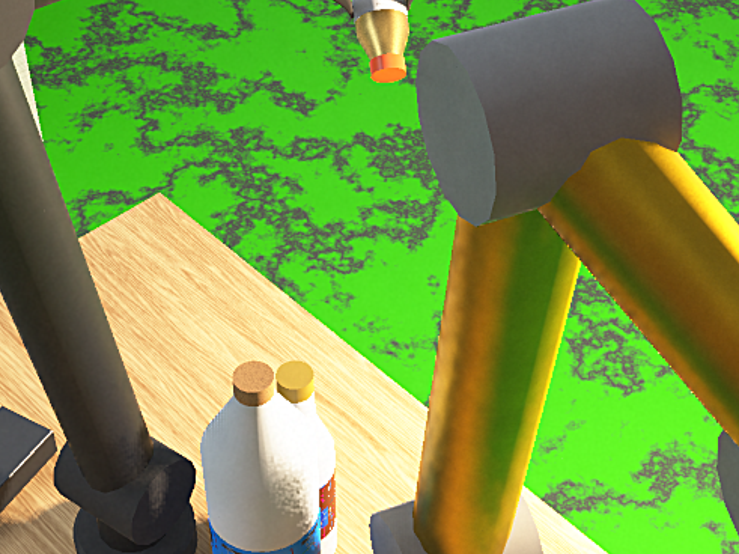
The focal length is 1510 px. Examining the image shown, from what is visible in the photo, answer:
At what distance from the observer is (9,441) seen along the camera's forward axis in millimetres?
1401

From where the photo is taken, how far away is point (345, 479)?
141.0cm

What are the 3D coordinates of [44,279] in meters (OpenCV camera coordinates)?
(-0.219, 0.002, 1.026)

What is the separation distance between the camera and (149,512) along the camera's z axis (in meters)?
1.254

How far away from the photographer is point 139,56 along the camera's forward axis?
2.922 metres

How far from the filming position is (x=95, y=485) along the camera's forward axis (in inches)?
48.96

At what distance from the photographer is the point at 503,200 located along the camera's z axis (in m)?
0.771

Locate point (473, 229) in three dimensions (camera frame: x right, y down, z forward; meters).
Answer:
(0.059, -0.027, 0.857)

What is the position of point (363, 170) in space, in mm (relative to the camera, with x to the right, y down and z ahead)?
(-11, -189, 2692)

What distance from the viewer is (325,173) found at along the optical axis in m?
2.686

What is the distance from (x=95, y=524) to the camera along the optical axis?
1.332 m

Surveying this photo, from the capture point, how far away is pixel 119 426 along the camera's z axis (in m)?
1.182

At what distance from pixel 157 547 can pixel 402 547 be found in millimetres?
266
